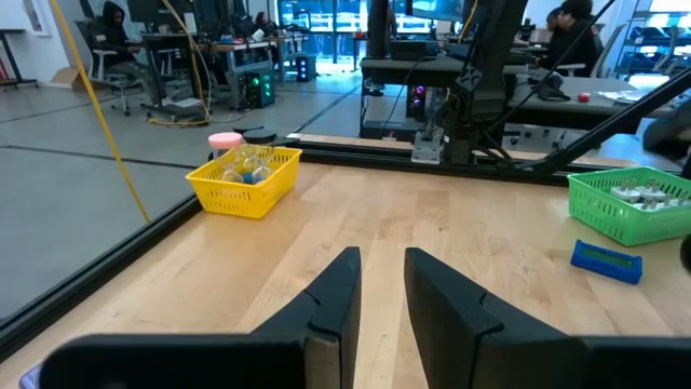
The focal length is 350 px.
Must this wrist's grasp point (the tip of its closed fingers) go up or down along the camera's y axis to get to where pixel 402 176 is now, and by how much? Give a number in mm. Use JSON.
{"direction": "up", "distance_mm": 58}

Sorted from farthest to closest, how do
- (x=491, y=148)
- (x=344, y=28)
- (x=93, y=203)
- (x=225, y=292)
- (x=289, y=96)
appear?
(x=289, y=96) > (x=344, y=28) > (x=93, y=203) > (x=491, y=148) > (x=225, y=292)

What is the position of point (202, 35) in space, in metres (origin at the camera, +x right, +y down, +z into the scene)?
(-1.634, -1.831, 3.886)

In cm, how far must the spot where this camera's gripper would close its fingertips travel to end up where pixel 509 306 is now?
4.7

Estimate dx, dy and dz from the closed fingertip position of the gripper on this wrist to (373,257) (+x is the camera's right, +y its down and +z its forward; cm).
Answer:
(1.8, 4.9, 29.4)

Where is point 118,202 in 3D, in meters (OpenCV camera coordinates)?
(-1.526, 0.026, 2.298)

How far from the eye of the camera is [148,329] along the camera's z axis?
304 mm

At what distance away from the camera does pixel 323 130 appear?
140.13 inches

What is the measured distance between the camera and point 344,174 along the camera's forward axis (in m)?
0.623

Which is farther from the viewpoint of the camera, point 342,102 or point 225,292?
point 342,102

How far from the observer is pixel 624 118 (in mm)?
516

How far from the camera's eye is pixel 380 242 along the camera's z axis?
432mm

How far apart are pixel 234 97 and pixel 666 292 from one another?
14.522ft

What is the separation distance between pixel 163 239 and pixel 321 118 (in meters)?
3.583

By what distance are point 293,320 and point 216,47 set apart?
431.0 centimetres

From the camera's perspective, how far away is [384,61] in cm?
100.9

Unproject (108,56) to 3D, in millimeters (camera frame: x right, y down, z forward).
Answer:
(-2776, -1642, 4003)

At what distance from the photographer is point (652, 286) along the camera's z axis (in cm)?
35.7

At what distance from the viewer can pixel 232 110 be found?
4.274 m

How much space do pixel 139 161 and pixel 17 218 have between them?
1.020 m

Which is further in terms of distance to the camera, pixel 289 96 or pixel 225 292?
pixel 289 96

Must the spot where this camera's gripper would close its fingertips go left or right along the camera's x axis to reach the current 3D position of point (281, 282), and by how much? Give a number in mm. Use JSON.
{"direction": "left", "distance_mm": 80}

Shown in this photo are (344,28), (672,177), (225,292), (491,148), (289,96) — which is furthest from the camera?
(289,96)

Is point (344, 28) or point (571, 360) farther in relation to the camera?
point (344, 28)

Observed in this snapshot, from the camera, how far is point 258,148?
539mm

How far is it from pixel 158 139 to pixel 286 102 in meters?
1.661

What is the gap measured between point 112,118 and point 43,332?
4.836 metres
